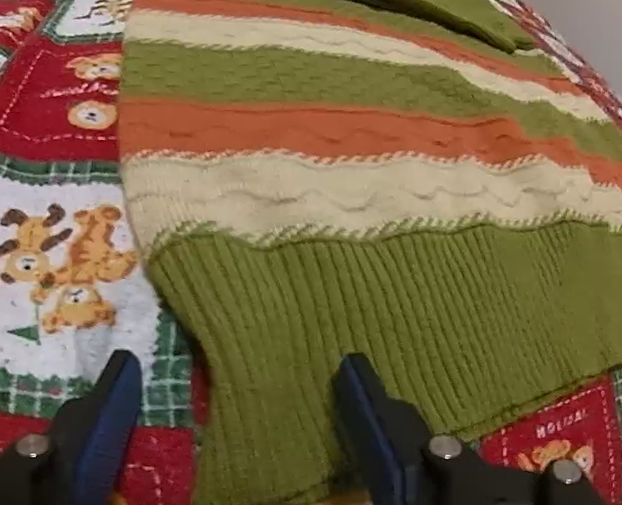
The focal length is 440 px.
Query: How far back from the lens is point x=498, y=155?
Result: approx. 212 mm
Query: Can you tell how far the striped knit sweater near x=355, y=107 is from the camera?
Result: approx. 196 mm
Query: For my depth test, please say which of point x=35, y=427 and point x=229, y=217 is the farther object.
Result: point x=229, y=217
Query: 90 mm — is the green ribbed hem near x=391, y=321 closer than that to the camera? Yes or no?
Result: no
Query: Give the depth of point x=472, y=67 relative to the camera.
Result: approx. 285 mm
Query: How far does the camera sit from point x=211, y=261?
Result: approx. 128 mm
